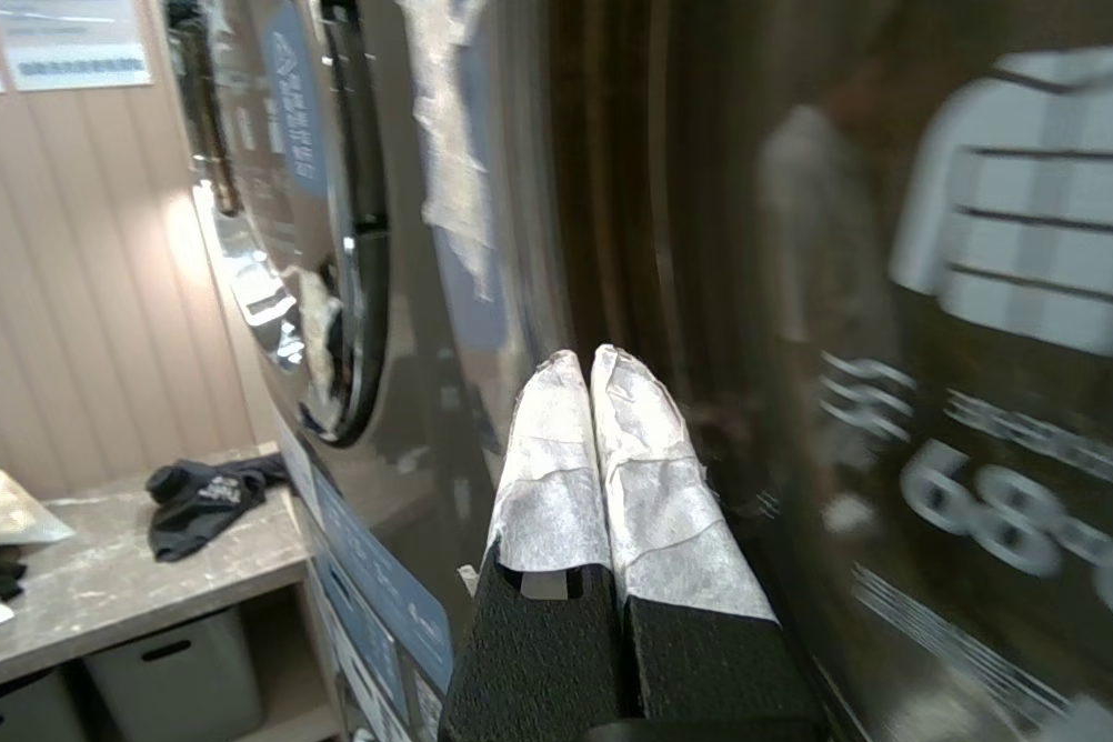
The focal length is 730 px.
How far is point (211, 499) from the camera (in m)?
1.25
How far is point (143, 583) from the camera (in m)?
1.15
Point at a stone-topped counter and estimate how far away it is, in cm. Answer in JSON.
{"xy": [103, 590], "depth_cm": 114.1}
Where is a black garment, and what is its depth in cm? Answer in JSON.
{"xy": [204, 500], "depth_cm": 125.3}
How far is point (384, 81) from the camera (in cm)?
34.5
